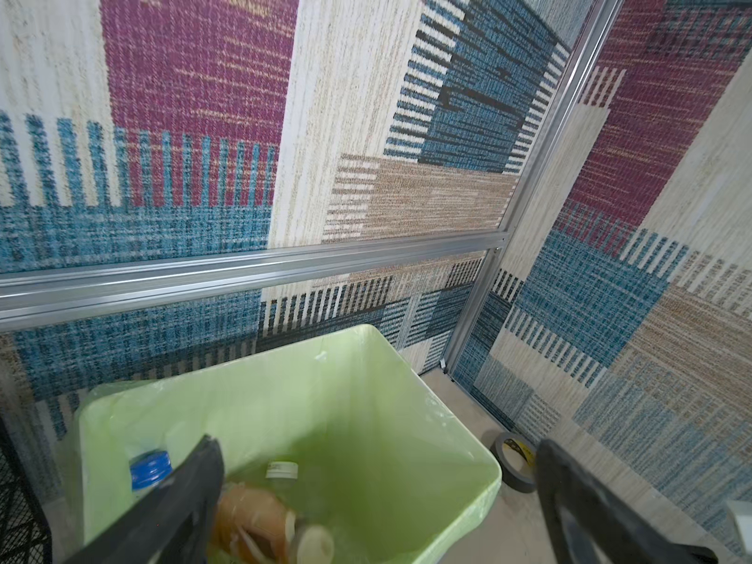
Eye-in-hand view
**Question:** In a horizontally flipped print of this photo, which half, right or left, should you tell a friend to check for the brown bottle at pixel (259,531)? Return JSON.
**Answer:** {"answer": "right"}

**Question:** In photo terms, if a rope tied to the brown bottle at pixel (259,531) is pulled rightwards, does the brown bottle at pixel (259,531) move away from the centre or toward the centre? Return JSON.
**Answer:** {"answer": "toward the centre"}

